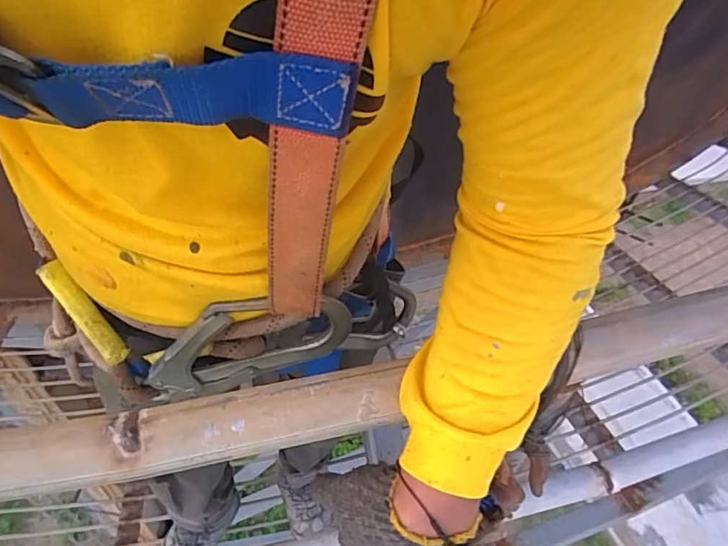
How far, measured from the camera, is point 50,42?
0.218 meters

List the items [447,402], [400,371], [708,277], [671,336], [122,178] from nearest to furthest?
1. [122,178]
2. [447,402]
3. [400,371]
4. [671,336]
5. [708,277]

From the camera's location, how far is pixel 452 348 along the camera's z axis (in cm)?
34.2

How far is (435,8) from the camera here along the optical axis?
0.660 feet

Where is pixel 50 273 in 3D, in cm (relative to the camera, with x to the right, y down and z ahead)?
(-27.2, 0.0, 42.2)

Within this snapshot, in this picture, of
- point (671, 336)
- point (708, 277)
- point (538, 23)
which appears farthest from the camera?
point (708, 277)

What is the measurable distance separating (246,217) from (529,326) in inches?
7.58

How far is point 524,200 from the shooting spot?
304mm

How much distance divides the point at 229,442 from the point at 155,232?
0.502ft

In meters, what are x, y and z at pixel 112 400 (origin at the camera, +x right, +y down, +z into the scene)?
(-0.338, 0.172, 0.658)

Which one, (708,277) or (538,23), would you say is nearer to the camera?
(538,23)

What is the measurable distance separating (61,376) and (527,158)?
2.680 metres

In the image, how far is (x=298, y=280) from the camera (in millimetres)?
352

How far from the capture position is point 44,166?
0.313 meters

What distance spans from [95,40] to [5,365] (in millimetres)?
2554

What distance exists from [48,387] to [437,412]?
2680mm

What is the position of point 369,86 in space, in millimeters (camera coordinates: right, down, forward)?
(2, -86, 231)

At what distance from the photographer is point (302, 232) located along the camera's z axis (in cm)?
31.3

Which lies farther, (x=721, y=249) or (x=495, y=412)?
(x=721, y=249)

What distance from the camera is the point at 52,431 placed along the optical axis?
0.334m

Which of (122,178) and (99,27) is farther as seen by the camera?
(122,178)

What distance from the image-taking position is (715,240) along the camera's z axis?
1.797 meters

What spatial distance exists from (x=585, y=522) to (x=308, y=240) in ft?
3.887
